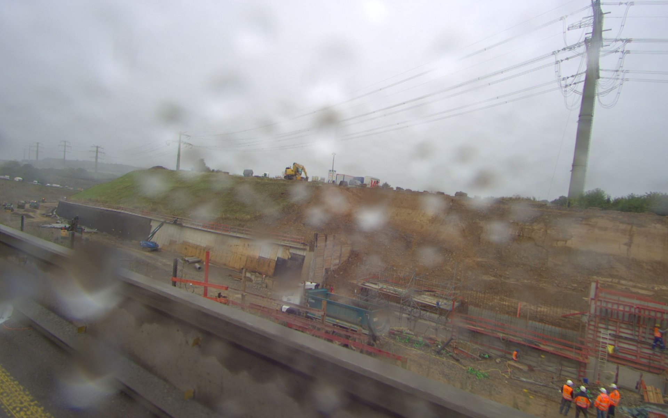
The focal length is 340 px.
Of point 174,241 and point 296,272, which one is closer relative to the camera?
point 296,272

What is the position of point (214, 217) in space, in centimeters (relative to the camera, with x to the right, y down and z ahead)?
(-2297, -13, 6499)

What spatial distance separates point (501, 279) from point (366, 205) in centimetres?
2646

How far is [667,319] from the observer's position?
24.1m

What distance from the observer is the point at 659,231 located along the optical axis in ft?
148

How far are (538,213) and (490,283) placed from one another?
1933 centimetres

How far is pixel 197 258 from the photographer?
55.8 meters

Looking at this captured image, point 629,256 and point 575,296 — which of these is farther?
point 629,256

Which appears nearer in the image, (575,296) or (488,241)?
(575,296)

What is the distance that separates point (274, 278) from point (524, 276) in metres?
33.2

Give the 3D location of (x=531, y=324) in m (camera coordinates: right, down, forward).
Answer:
(17.93, 9.31, 31.35)

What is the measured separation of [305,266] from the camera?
147ft

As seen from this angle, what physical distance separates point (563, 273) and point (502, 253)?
768 cm

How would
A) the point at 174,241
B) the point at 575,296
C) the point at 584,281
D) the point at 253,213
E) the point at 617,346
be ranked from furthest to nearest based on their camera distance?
the point at 174,241 → the point at 253,213 → the point at 584,281 → the point at 575,296 → the point at 617,346

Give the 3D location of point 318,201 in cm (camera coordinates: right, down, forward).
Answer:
(-296, -270, 5827)

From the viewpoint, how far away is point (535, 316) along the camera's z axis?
1346 inches

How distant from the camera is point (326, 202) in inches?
2249

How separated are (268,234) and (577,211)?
154ft

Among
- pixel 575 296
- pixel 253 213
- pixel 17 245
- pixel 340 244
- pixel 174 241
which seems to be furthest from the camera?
pixel 174 241

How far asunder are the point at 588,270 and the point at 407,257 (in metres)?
22.8

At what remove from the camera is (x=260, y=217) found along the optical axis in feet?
193

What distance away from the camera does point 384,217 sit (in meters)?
60.8

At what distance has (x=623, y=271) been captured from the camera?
140 feet
